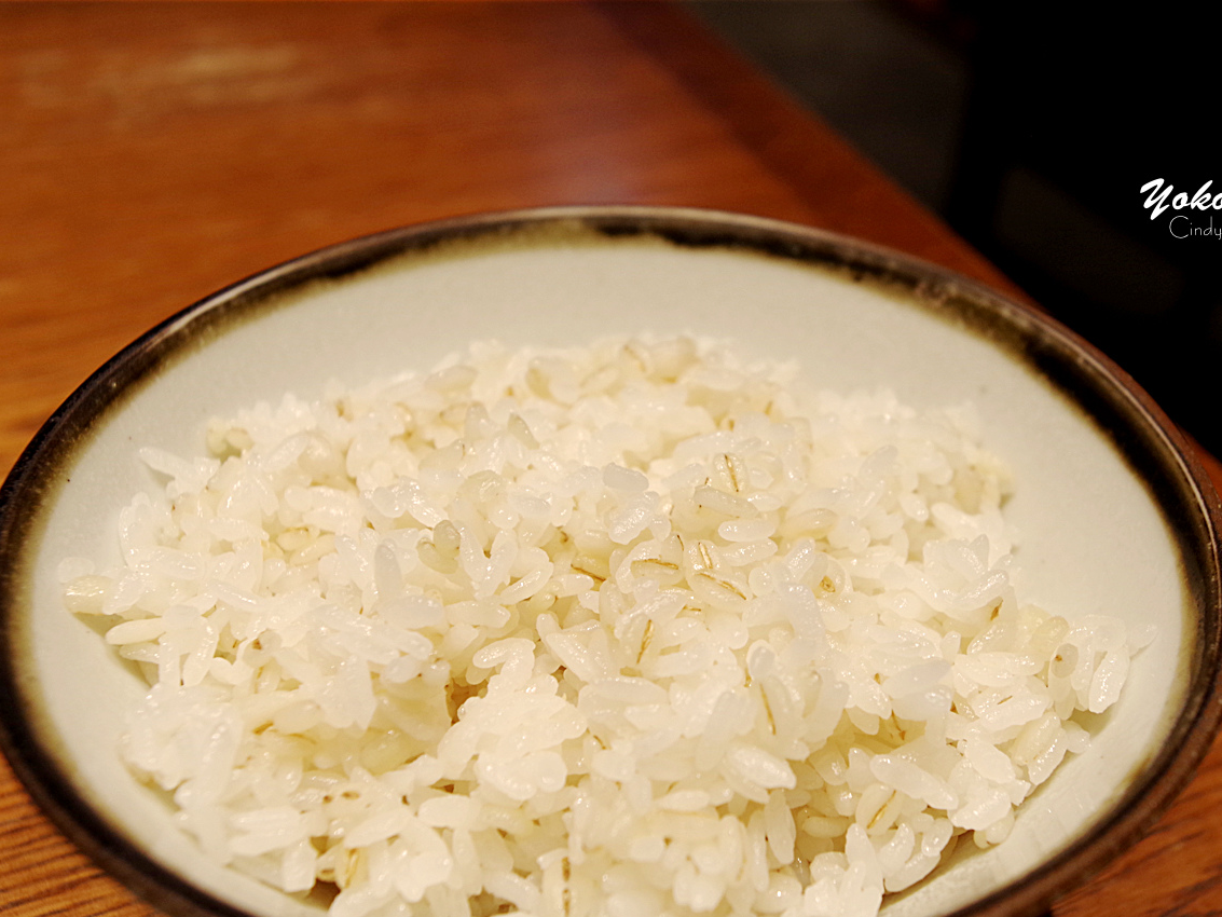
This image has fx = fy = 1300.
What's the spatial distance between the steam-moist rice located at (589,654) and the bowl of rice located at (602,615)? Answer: About 0.6 centimeters
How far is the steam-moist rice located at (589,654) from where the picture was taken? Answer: About 13.6 centimeters
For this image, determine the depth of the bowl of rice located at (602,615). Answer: About 13.9 centimeters
